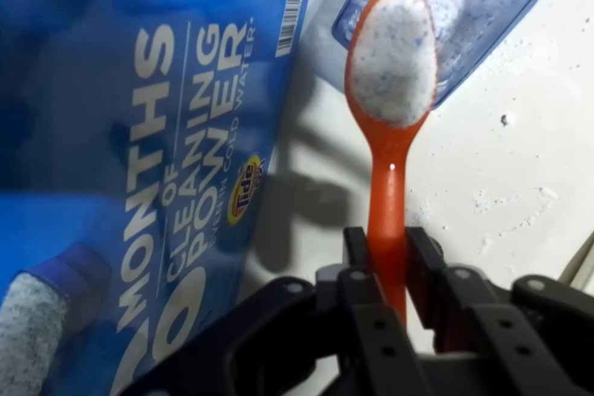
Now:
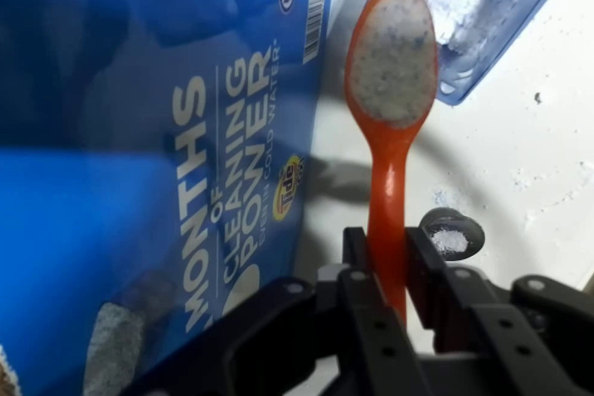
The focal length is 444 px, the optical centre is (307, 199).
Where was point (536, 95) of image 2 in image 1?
[503, 117]
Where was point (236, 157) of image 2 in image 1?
[197, 136]
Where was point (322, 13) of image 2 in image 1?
[299, 10]
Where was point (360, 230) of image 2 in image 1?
on the gripper
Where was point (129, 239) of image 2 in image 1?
[63, 198]
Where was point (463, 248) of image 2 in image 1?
hidden
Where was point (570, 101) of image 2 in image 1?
[533, 125]
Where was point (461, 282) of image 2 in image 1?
on the gripper
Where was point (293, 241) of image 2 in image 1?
[243, 252]
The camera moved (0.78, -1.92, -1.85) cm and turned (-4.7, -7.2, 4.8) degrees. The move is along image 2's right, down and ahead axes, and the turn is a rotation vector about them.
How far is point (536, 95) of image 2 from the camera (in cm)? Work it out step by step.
Match in image 1: (503, 117)
Lens distortion: small
Without the rotation = (503, 117) rotated by (4.7, 7.2, -4.8) degrees = (569, 52)
Disparity in y = 52 − 95 = -43 px
Pixels from centre = 52 − 199 = -147 px
Depth = (focal length × move down − pixels from centre × move ahead) / disparity = (444 × (-1.92) − (-147) × (-1.85)) / (-43) = (-852.48 − 271.95) / (-43) = -1124.43 / (-43) = 26.1 cm
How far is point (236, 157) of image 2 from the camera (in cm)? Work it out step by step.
Match in image 1: (197, 136)
Lens distortion: small
Without the rotation = (197, 136) rotated by (4.7, 7.2, -4.8) degrees = (247, 107)
Disparity in y = 107 − 157 = -50 px
Pixels from centre = 107 − 199 = -92 px
Depth = (focal length × move down − pixels from centre × move ahead) / disparity = (444 × (-1.92) − (-92) × (-1.85)) / (-50) = (-852.48 − 170.2) / (-50) = -1022.68 / (-50) = 20.5 cm
